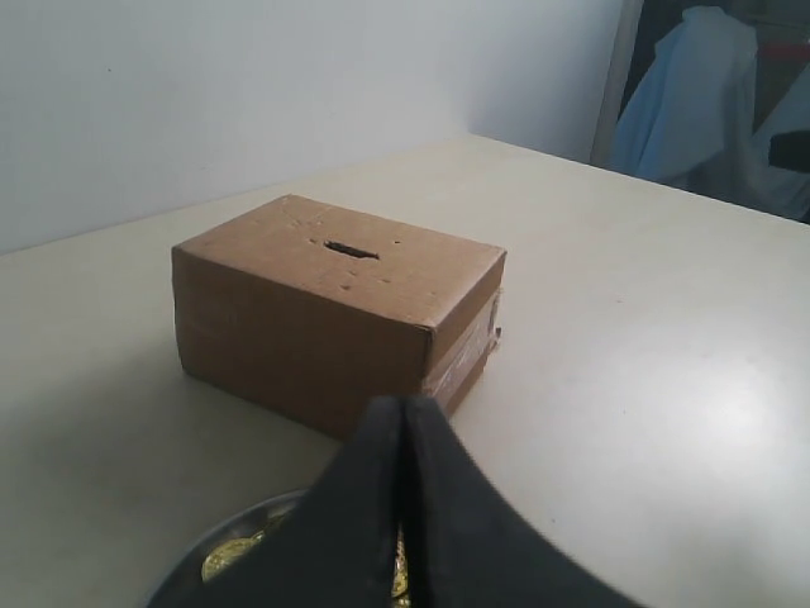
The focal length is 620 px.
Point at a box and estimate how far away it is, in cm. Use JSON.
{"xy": [317, 309], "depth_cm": 37.3}
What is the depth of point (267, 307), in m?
0.39
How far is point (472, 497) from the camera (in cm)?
8.1
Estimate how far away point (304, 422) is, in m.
0.42
